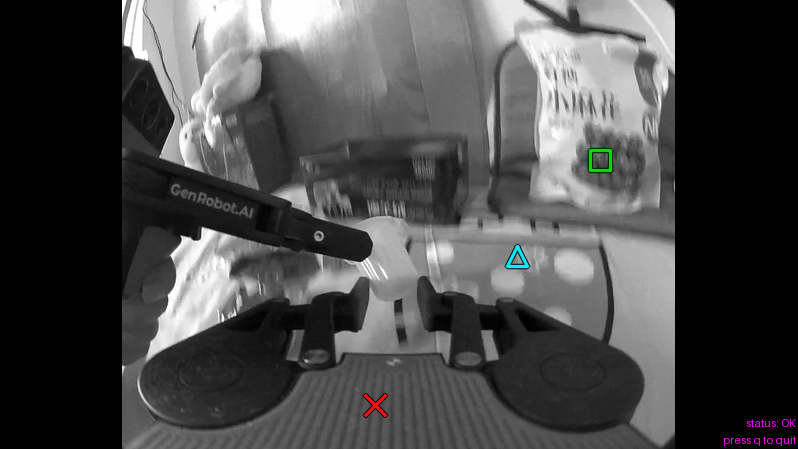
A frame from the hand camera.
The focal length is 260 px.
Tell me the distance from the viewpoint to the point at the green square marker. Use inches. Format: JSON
{"answer_in": 8.5}

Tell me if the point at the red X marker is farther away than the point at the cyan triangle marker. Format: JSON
{"answer": false}

